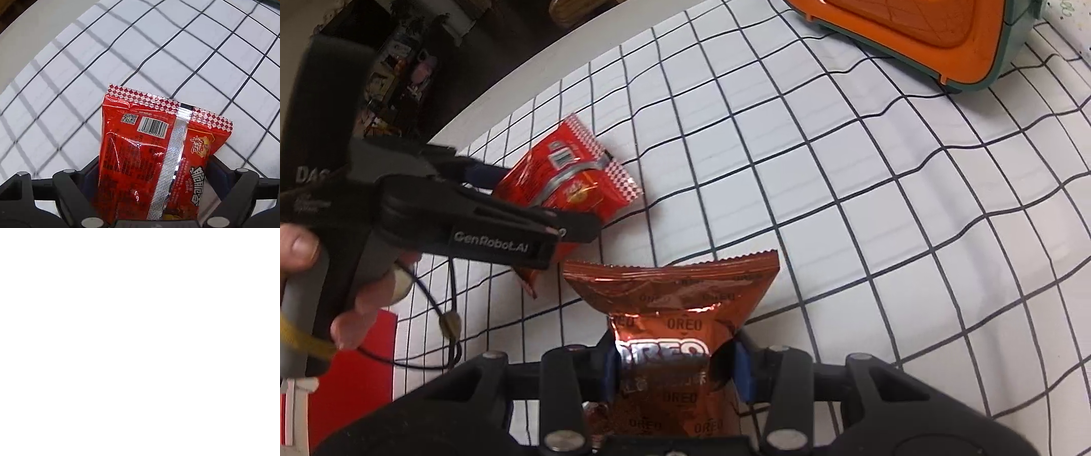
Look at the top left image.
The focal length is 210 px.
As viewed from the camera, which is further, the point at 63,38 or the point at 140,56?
the point at 63,38

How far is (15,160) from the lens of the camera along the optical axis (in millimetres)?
206

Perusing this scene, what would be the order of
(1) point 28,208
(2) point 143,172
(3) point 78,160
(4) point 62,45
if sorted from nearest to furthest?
(1) point 28,208 < (2) point 143,172 < (3) point 78,160 < (4) point 62,45

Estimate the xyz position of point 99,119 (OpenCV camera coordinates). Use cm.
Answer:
(-4.0, 0.6, 20.8)

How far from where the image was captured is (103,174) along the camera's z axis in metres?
0.13

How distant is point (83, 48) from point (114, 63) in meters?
0.05

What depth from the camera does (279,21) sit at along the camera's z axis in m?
0.22

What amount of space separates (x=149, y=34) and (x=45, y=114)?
146mm

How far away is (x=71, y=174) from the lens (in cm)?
10.4

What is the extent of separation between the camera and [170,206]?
0.12 metres

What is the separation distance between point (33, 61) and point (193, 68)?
7.73 inches

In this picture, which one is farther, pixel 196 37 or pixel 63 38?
pixel 63 38

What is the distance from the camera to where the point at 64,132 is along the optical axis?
0.686 feet

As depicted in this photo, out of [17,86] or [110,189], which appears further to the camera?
[17,86]

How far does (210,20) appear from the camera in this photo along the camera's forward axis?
0.23 metres

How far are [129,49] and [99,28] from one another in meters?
0.05

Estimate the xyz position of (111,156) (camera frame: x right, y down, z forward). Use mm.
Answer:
(-19, 27, 135)

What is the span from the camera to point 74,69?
23.2 centimetres

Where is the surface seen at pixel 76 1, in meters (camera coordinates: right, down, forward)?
(-0.095, -0.161, 0.274)

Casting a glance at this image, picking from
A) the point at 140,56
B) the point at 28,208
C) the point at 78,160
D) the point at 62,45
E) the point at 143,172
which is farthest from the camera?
the point at 62,45

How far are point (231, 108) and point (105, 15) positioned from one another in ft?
0.62

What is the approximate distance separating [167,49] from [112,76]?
0.07 m

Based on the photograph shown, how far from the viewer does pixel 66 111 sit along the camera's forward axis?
216mm
